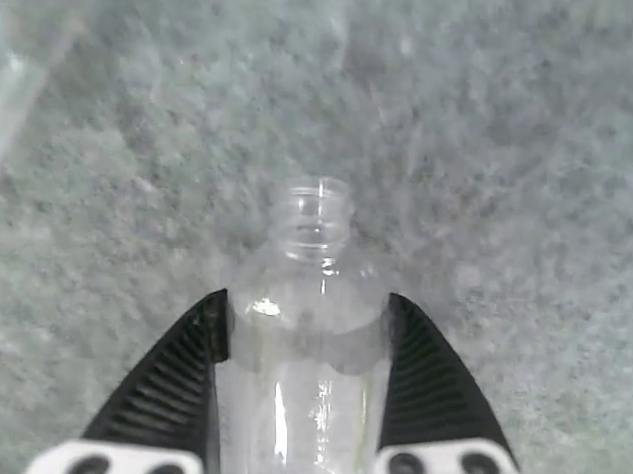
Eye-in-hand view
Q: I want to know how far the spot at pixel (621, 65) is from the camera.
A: 11.3 centimetres
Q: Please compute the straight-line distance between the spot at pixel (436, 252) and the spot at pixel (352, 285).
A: 2.7 centimetres
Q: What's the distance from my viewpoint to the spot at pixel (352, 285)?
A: 13.1 centimetres
